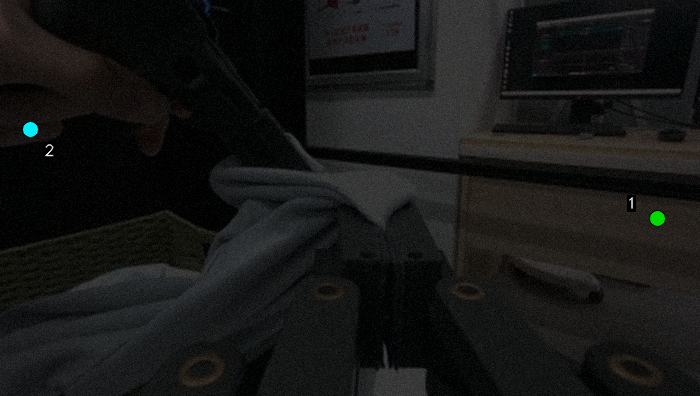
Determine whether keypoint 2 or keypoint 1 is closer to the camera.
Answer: keypoint 2
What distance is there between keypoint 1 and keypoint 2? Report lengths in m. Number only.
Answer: 1.39
